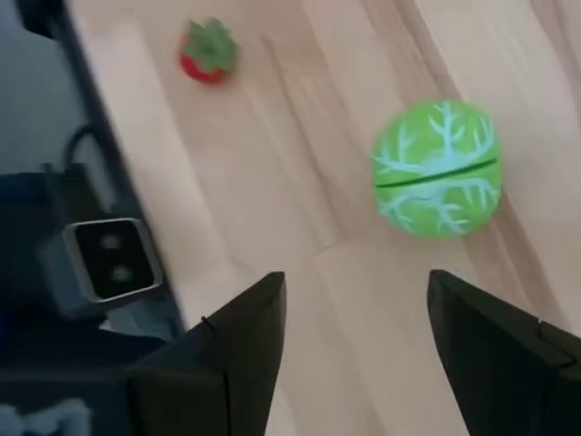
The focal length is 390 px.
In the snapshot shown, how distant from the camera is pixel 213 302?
0.223 meters

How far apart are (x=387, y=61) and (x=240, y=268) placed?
128 millimetres

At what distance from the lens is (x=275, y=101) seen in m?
0.201

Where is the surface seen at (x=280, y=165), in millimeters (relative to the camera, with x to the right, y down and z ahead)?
(-5, -27, 202)

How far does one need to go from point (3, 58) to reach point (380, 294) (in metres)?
1.959

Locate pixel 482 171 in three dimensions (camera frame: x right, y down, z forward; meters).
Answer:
(0.066, -0.016, 0.130)

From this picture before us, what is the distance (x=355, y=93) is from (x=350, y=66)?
0.044 feet

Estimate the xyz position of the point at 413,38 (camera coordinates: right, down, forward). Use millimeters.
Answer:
(55, -80, 170)

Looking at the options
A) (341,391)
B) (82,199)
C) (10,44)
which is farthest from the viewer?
(10,44)

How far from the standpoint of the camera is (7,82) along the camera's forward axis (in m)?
1.607

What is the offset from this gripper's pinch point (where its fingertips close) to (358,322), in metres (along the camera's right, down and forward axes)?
(0.015, 0.031, 0.079)

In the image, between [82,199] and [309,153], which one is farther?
[82,199]

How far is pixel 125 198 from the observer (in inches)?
9.68

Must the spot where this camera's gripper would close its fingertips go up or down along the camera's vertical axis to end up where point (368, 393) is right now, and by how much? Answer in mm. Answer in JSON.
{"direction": "down", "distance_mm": 65}

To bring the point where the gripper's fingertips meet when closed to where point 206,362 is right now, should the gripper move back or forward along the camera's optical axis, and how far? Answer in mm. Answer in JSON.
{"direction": "back", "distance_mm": 48}

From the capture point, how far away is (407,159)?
0.441 feet

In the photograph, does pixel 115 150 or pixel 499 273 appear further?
pixel 115 150

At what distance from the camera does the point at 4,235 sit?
0.532 meters

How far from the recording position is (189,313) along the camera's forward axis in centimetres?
23.1

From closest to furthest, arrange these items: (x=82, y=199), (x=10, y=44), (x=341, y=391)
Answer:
(x=341, y=391)
(x=82, y=199)
(x=10, y=44)

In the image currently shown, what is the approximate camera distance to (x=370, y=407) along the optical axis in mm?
186

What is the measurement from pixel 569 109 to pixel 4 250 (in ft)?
1.999

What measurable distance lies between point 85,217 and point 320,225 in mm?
125

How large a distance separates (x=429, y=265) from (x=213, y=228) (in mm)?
116

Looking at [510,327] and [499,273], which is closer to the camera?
[510,327]

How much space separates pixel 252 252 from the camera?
0.211m

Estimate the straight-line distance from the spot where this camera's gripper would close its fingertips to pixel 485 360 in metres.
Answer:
0.041
